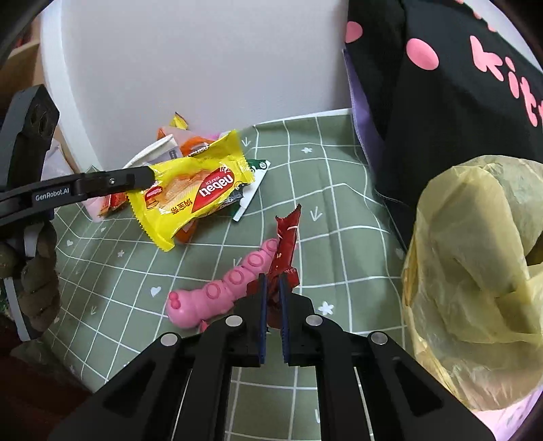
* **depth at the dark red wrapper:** 17 cm
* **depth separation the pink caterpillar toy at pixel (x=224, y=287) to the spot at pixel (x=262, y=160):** 8 cm
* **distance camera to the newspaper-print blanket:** No newspaper-print blanket in view
